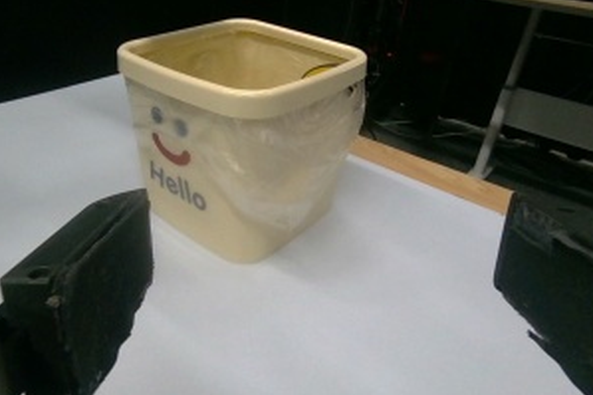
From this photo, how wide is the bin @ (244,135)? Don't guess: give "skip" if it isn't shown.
19.2 centimeters
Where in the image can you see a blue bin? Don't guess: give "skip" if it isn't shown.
skip
